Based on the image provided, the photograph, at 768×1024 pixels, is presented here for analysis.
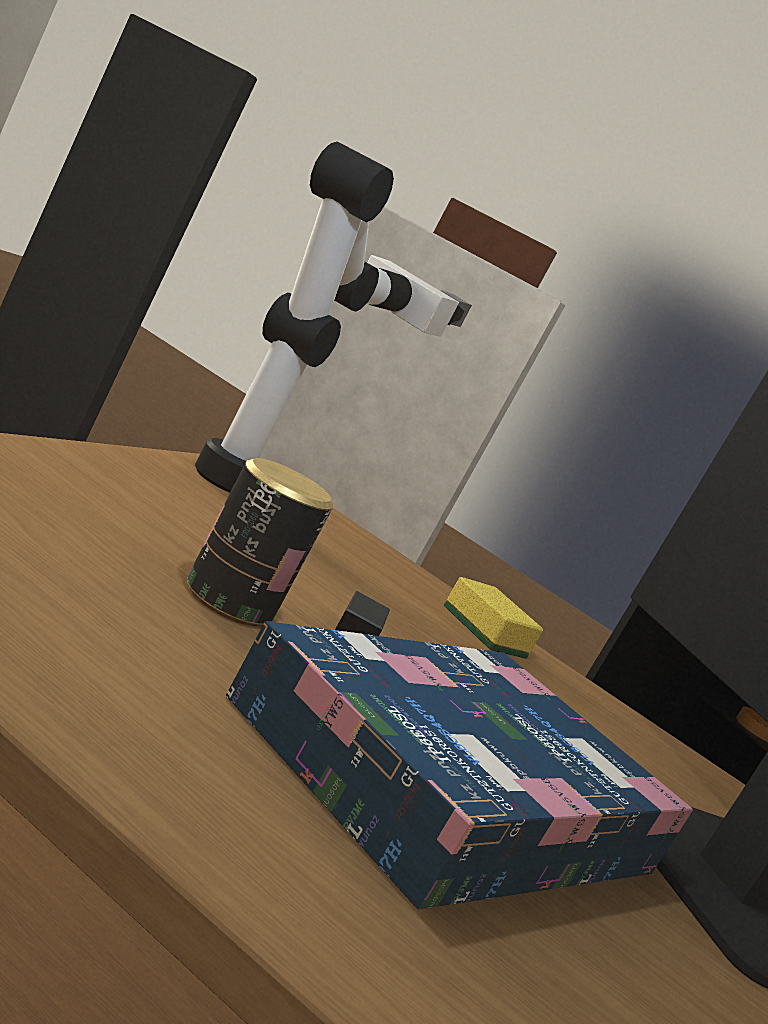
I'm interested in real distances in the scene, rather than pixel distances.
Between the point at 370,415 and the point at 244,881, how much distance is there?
2606 mm

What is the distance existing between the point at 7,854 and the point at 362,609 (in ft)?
3.71

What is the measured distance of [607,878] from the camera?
761mm

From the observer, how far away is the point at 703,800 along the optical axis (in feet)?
3.36

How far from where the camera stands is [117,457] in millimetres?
1092

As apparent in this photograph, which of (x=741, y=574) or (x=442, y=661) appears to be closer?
(x=442, y=661)

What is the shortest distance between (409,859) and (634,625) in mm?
1423

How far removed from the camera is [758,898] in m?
0.82

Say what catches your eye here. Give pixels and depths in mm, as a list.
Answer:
- can [259, 542]: 837 mm
- sponge [493, 618]: 1130 mm

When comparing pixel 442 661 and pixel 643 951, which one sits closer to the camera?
pixel 643 951

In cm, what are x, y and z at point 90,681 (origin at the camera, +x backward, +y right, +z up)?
(-66.1, -17.0, -9.8)

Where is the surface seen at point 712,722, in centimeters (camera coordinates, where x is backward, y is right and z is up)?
(-244.7, 70.2, -45.0)

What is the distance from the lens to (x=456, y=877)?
2.031 feet

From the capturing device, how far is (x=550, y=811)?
2.187ft

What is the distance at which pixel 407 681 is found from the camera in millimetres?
747

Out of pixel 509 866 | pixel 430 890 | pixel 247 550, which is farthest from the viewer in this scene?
pixel 247 550

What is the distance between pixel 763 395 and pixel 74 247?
2347 mm

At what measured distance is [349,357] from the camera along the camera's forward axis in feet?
10.34
